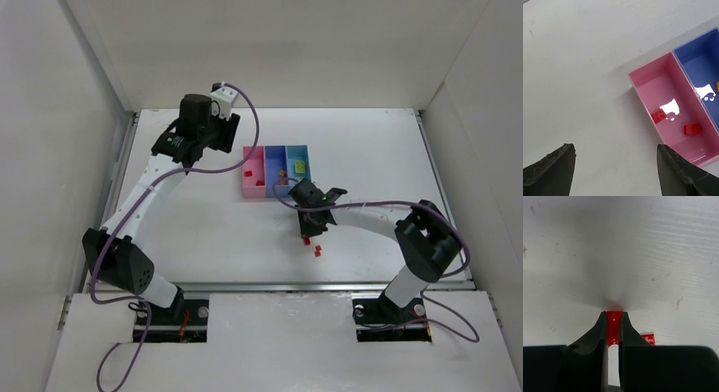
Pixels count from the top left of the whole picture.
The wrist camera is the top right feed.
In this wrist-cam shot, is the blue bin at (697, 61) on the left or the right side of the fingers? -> From what I can see, right.
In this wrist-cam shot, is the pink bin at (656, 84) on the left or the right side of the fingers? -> From what I can see, right.
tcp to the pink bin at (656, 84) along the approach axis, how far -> Around 9.2 inches to go.
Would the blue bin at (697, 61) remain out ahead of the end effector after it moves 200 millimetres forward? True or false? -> true
